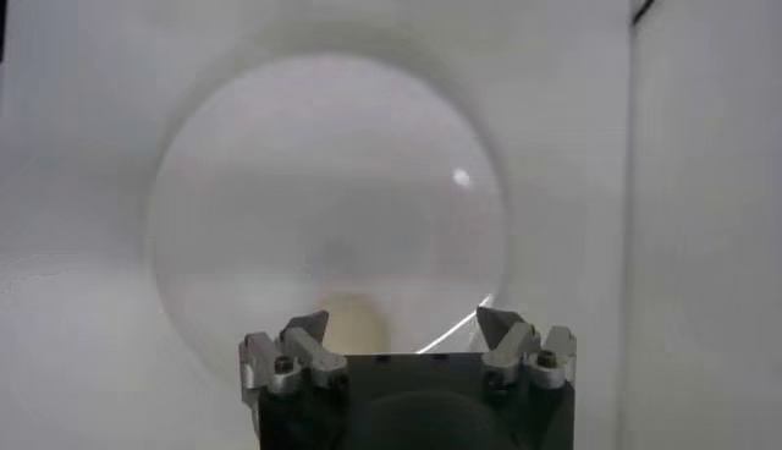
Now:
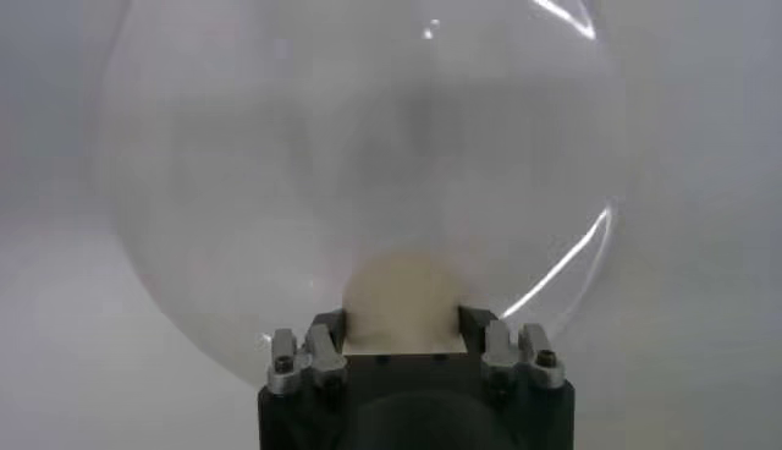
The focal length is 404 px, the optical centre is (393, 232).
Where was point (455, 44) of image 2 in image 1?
[401, 169]
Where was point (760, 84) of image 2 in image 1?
[603, 220]
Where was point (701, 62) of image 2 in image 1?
[566, 201]
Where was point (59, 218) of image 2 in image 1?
[102, 252]
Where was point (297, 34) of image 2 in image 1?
[294, 150]
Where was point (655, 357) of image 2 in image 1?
hidden
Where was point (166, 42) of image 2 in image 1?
[204, 146]
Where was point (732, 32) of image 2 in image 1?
[587, 183]
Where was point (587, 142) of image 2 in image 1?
[481, 246]
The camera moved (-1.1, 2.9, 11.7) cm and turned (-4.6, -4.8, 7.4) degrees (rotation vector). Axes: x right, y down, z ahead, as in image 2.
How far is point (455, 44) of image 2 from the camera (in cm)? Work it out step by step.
Same point in image 1: (401, 169)
Lens distortion: small
With the camera's turn undone = (401, 169) rotated by (4.6, 4.8, -7.4) degrees = (425, 132)
Disparity in y = 132 - 44 = 88 px
Pixels from centre = 132 - 232 = -100 px
Depth = (focal length · move down - pixels from centre · move ahead) / disparity = (404 · 2.9 - (-100) · 11.7) / 88 = (1171.6 - (-1170)) / 88 = 2341.6 / 88 = 26.6 cm
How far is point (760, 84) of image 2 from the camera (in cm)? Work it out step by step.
Same point in image 1: (603, 220)
Lens distortion: small
With the camera's turn undone = (603, 220) rotated by (4.6, 4.8, -7.4) degrees = (644, 155)
Disparity in x = 644 - 760 = -116 px
Pixels from centre = 644 - 393 = 251 px
Depth = (focal length · move right - pixels from centre · move ahead) / disparity = (404 · (-1.1) - 251 · 11.7) / (-116) = (-444.4 - 2936.7) / (-116) = -3381.1 / (-116) = 29.1 cm
